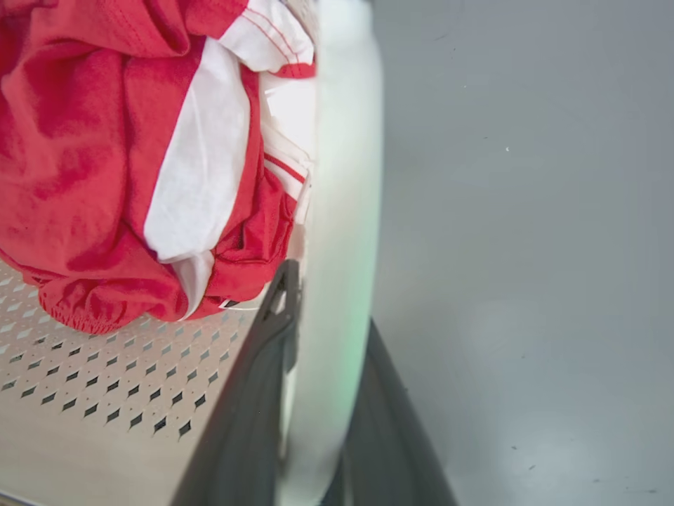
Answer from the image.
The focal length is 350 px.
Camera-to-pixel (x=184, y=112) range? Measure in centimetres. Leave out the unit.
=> 18.1
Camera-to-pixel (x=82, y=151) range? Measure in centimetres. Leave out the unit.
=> 16.7
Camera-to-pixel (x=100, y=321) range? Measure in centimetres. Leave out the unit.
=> 20.2
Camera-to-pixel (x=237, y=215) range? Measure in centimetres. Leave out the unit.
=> 20.5
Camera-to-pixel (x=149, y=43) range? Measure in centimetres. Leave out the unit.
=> 16.4
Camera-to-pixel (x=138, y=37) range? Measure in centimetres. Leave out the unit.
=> 16.2
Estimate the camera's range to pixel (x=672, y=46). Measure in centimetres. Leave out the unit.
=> 35.0
